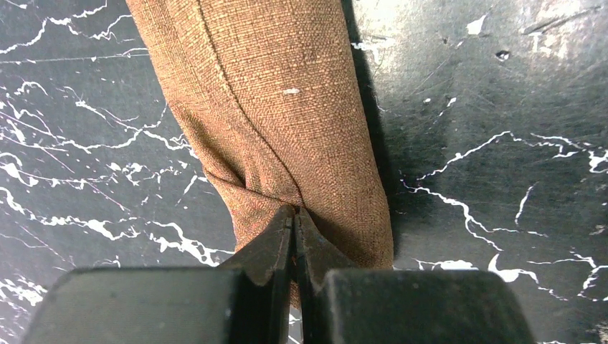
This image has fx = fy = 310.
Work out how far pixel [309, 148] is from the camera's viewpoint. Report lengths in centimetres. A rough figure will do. Roughly 12 cm from the viewpoint.
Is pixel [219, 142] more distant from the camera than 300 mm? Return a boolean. False
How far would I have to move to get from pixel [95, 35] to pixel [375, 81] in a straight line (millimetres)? My estimate is 163 mm.
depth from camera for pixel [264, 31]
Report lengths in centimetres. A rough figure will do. It's about 11 cm away.
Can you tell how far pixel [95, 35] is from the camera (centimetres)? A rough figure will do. That's 18 cm.
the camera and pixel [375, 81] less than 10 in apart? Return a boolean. True
